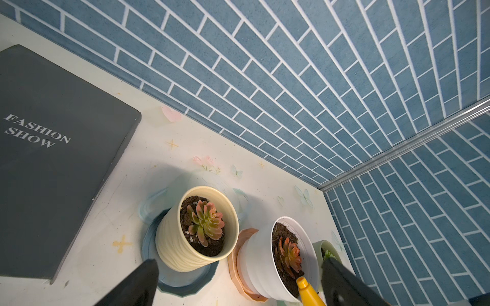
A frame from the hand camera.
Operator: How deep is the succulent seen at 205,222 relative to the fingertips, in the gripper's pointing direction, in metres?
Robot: 0.126 metres
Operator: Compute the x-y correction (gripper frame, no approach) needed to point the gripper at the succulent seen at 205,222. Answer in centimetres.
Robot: Left by 5.2 centimetres, then down by 10.1 centimetres
